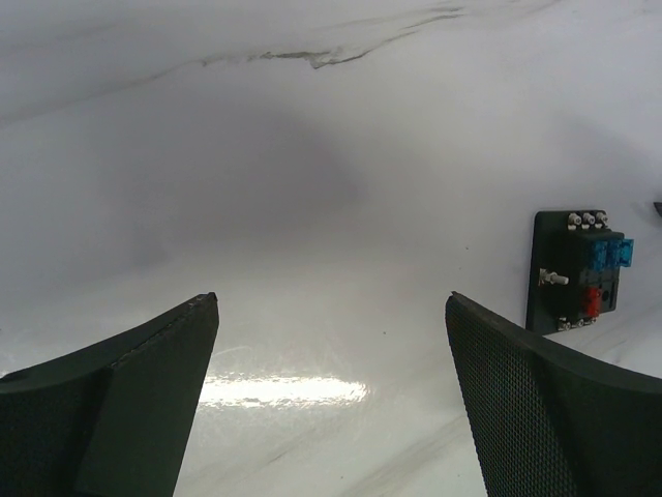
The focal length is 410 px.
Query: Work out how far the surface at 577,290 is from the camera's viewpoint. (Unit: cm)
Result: 26.3 cm.
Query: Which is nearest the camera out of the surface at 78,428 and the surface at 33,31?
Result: The surface at 78,428.
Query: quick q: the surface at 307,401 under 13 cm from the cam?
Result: No.
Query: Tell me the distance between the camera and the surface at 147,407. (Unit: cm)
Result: 9.8 cm.
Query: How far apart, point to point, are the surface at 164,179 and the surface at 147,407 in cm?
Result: 9.7 cm.
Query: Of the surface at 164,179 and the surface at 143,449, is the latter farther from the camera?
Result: No.
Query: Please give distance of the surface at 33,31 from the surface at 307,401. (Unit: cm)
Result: 19.1 cm.
